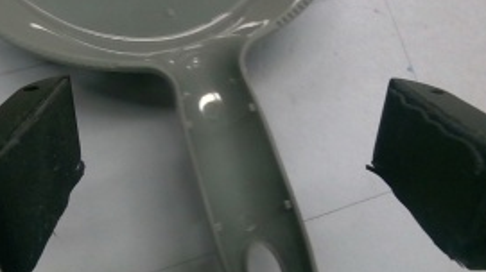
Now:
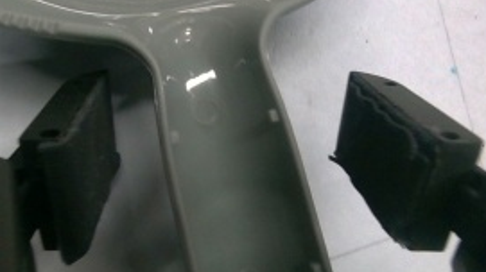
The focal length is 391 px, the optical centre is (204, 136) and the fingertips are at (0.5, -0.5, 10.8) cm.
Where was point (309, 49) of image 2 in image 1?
[290, 63]
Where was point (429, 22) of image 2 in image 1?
[386, 34]
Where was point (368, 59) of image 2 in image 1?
[337, 67]
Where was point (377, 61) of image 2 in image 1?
[345, 68]
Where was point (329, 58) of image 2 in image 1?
[306, 68]
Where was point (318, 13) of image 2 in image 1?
[294, 36]
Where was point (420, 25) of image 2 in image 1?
[379, 38]
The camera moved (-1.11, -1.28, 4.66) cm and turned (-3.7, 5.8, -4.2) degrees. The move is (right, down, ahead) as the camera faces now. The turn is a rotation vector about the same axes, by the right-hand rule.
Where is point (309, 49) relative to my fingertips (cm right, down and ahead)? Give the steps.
Same point in image 1: (290, 63)
Lens distortion: small
Without the rotation = (290, 63) rotated by (3.7, -5.8, 4.2) degrees = (256, 43)
Disparity in x = 256 − 309 = -53 px
Pixels from centre = 256 − 204 = 52 px
Depth = (focal length × move right − pixels from centre × move ahead) / disparity = (391 × (-1.11) − 52 × 4.66) / (-53) = (-434.01 − 242.32) / (-53) = -676.33 / (-53) = 12.8 cm
Right of the camera = (x − centre x) × depth / focal length = (309 − 204) × 12.8 / 391 = 3.4 cm
Down from the camera = (y − centre y) × depth / focal length = (49 − 136) × 12.8 / 391 = -2.8 cm
From the fingertips = (right, down, depth) − fingertips = (3.4, -2.8, 12.8) − (0.5, -0.5, 10.8) = (2.9, -2.3, 2.0) cm
Would the fingertips close on that exact spot? no
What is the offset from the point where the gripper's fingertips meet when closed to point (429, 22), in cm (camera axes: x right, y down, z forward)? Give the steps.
Same point in image 1: (386, 34)
Lens distortion: small
Without the rotation = (386, 34) rotated by (3.7, -5.8, 4.2) degrees = (350, 23)
Disparity in x = 350 − 429 = -79 px
Pixels from centre = 350 − 204 = 146 px
Depth = (focal length × move right − pixels from centre × move ahead) / disparity = (391 × (-1.11) − 146 × 4.66) / (-79) = (-434.01 − 680.36) / (-79) = -1114.37 / (-79) = 14.1 cm
Right of the camera = (x − centre x) × depth / focal length = (429 − 204) × 14.1 / 391 = 8.1 cm
Down from the camera = (y − centre y) × depth / focal length = (22 − 136) × 14.1 / 391 = -4.1 cm
From the fingertips = (right, down, depth) − fingertips = (8.1, -4.1, 14.1) − (0.5, -0.5, 10.8) = (7.6, -3.6, 3.3) cm
Would the fingertips close on that exact spot? no
